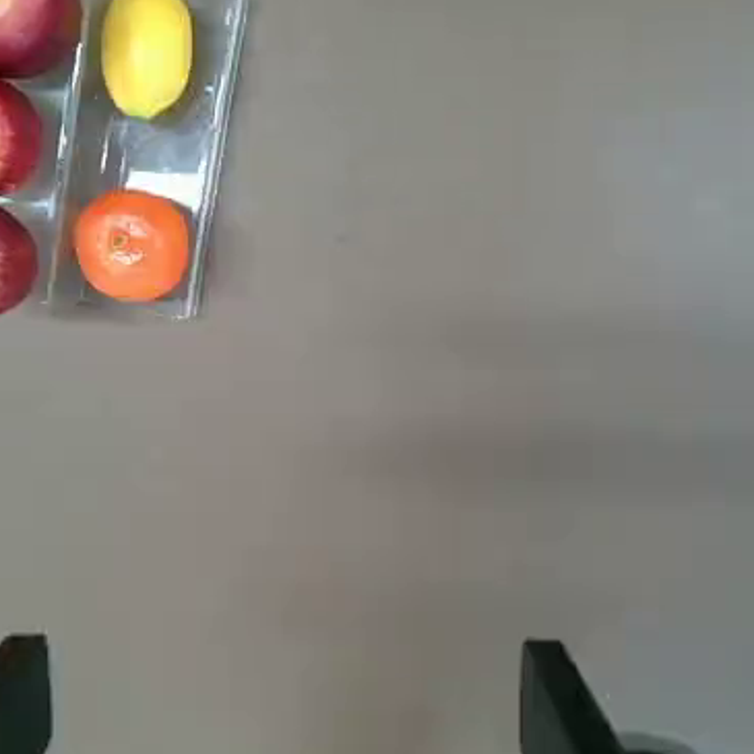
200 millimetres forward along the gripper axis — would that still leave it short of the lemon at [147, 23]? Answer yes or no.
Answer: Yes.
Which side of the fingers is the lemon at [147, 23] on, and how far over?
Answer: Left 0.112 metres.
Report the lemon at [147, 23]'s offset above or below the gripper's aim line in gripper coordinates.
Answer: Up 0.233 metres.
